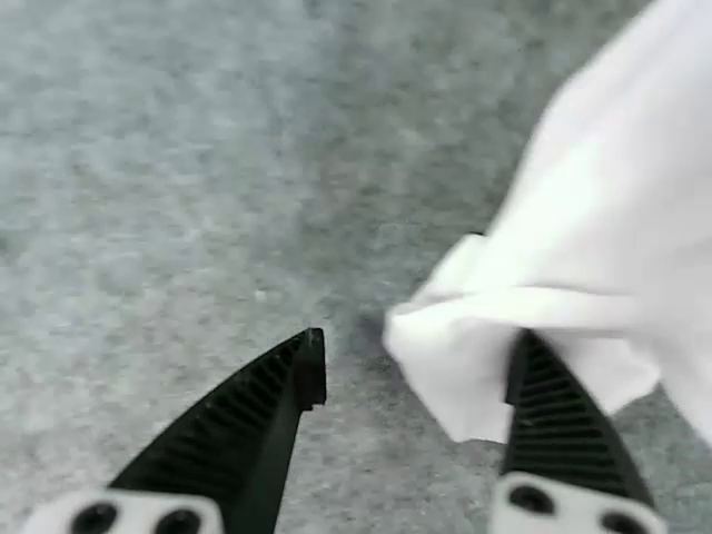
1. Would you say the spot at (172, 323) lies more than 3.1 inches from where the camera is?
Yep.
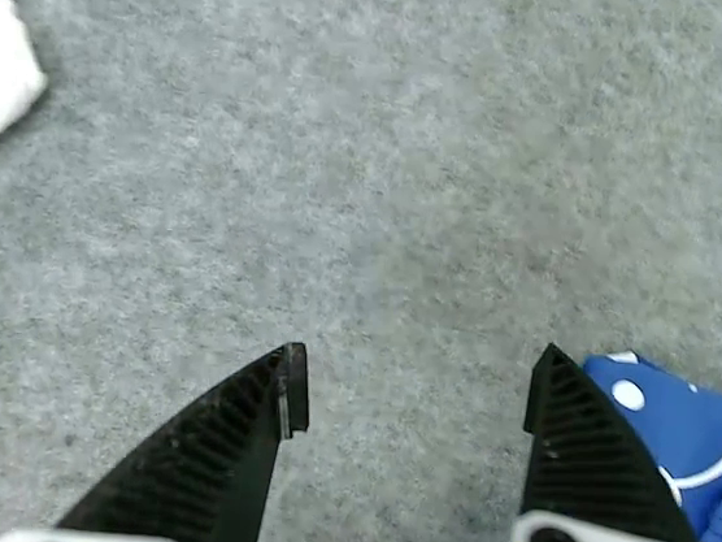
2. Would you say the blue shirt at (688, 433) lies more than 13 inches from where the camera is?
Nope.
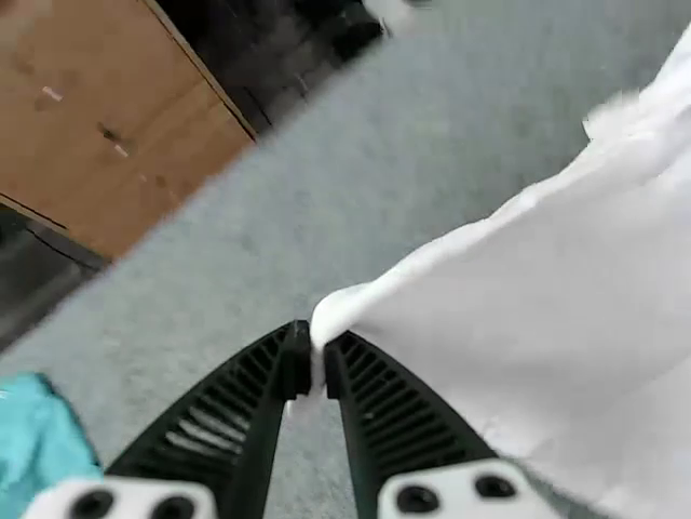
3. Would you say the spot at (437, 490) lies more than 2 inches from where the camera is?
Yep.
